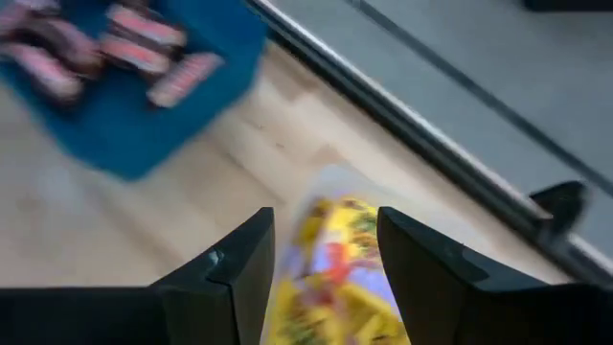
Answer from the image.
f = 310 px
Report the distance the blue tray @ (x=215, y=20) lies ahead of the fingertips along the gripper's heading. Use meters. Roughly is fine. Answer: About 0.26 m
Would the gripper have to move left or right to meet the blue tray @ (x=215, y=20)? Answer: Left
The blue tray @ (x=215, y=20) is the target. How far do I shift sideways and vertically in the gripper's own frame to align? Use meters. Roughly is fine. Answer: Left by 0.10 m, up by 0.09 m
